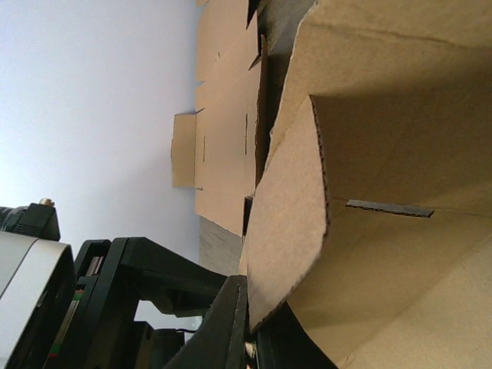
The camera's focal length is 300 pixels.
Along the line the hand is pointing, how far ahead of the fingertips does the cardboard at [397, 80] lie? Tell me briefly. 25 mm or so.
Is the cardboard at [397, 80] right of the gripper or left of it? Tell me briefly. That's right.
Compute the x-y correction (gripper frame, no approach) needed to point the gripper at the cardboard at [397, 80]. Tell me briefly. Shift 45 mm right and 62 mm up.
